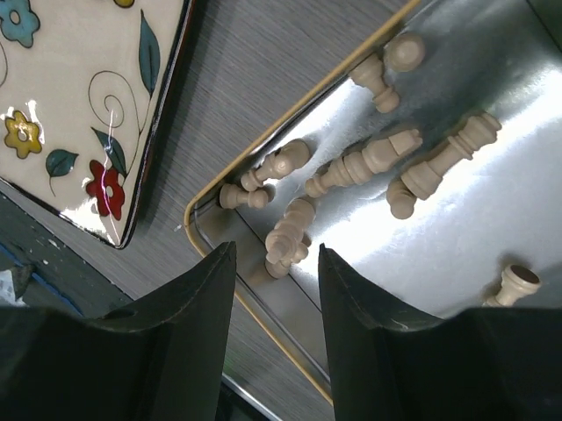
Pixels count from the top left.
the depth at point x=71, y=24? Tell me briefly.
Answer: Point x=71, y=24 appears at a camera distance of 206 millimetres.
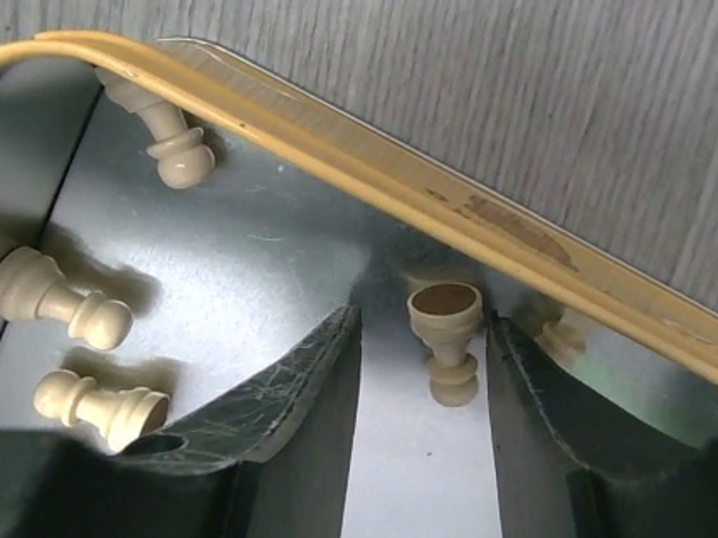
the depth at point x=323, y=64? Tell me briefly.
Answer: Point x=323, y=64 appears at a camera distance of 143 millimetres.
